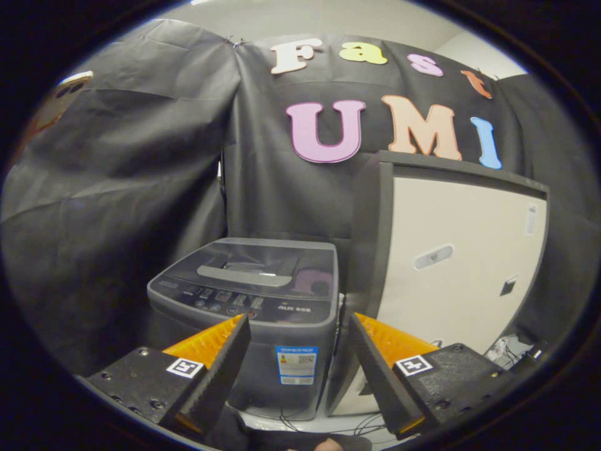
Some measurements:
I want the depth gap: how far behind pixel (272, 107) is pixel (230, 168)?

9.5 cm

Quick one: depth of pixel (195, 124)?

52.5 cm

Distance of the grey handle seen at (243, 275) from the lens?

39.2 cm

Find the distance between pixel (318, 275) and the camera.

39.9 cm

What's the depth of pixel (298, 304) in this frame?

30.7 cm

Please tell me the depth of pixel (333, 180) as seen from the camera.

65.7 cm

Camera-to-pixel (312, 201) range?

68.6 cm

